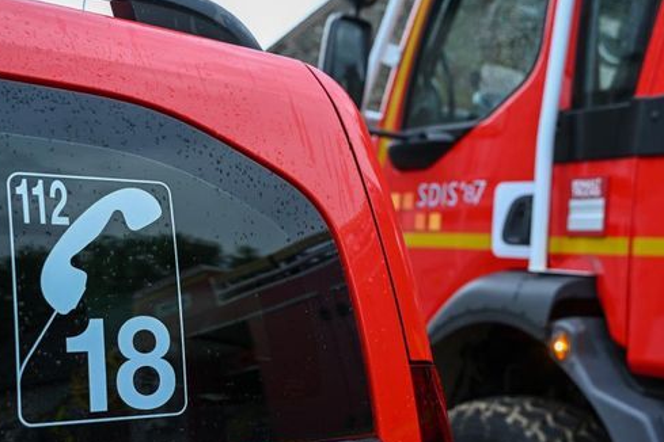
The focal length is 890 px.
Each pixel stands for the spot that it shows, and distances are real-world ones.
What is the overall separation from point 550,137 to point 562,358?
0.66m

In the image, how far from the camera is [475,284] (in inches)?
113

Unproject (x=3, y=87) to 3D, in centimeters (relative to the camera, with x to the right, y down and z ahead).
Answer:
(-45, -18, 122)

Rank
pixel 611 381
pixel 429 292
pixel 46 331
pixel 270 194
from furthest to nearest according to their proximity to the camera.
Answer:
pixel 429 292
pixel 611 381
pixel 270 194
pixel 46 331

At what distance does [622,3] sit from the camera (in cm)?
267

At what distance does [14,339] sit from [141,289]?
18 centimetres

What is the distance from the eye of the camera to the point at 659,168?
2.36 metres

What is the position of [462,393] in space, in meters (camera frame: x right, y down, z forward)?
(0.47, 0.63, 3.21)

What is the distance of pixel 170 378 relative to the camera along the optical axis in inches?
49.1

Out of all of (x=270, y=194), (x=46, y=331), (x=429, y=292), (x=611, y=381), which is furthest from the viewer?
(x=429, y=292)

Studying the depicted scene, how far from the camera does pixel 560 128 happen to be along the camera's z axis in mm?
2710

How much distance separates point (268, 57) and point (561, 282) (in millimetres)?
1372

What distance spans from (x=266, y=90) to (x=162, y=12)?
254 millimetres

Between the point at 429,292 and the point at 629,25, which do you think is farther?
the point at 429,292

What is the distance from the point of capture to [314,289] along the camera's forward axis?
4.59ft

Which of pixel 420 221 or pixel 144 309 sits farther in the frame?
pixel 420 221

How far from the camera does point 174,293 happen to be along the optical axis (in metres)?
1.27

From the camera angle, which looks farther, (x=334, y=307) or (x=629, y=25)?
(x=629, y=25)

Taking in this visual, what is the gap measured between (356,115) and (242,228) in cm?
34

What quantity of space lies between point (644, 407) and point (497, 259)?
762 mm

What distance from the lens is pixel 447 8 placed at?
3505 millimetres

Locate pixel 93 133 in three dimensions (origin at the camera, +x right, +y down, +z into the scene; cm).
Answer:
(-34, -12, 126)

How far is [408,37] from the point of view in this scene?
3650 millimetres
